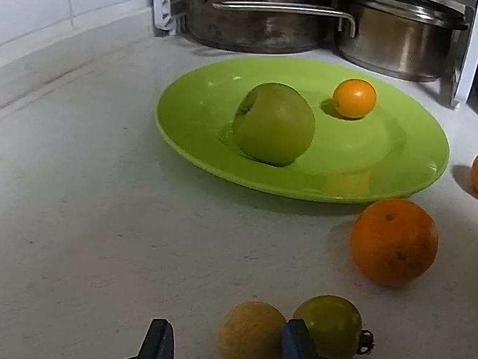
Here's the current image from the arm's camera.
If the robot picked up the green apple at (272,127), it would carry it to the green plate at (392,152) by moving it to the right in the frame.
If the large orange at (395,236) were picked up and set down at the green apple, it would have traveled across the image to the left.
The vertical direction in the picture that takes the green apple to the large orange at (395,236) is down.
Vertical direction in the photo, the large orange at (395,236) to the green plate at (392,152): up.
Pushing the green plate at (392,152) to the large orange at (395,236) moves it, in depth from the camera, closer
